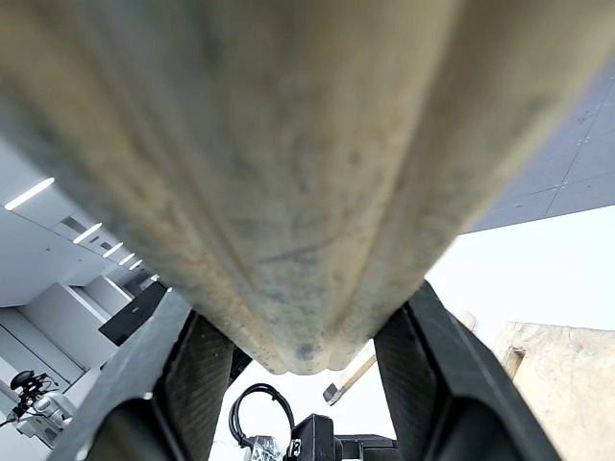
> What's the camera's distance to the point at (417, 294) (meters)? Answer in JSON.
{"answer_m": 0.069}
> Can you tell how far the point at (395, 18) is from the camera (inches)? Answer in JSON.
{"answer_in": 1.2}
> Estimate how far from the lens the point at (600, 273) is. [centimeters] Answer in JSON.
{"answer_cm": 29.5}
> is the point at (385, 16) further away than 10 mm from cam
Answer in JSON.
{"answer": true}
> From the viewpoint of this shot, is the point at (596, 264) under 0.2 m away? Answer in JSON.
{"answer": false}
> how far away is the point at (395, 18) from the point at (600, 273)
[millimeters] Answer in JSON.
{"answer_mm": 398}
